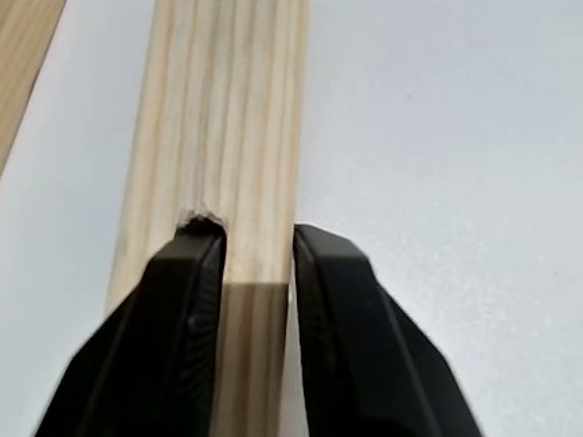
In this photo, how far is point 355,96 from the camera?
13.1 cm

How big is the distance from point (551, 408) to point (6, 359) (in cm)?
14.6

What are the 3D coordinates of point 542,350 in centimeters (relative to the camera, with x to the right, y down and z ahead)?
(6.1, 3.2, 10.6)

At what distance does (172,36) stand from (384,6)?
7.3cm

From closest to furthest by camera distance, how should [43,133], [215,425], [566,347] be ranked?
[215,425] → [566,347] → [43,133]

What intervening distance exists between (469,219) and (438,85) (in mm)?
43

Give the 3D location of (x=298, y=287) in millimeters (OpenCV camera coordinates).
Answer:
(2, 16, 94)

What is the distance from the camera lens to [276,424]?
0.087 meters

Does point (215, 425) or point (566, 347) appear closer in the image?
point (215, 425)

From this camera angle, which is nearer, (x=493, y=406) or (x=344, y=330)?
(x=344, y=330)

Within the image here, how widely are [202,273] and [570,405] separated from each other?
9.2cm

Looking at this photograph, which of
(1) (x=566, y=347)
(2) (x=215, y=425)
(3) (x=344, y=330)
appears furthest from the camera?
(1) (x=566, y=347)

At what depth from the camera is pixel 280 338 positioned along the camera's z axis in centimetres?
9.1

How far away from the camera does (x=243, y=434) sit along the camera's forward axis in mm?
84

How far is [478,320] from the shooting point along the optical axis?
109 millimetres

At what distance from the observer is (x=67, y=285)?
0.121m

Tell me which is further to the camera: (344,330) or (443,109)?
(443,109)

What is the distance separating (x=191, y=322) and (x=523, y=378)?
0.085 meters

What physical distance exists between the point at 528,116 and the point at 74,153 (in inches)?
5.69

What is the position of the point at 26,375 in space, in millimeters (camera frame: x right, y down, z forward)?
(-77, 46, 114)

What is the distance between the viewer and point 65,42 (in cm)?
15.3

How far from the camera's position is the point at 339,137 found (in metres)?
0.127

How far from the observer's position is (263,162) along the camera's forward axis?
102 millimetres
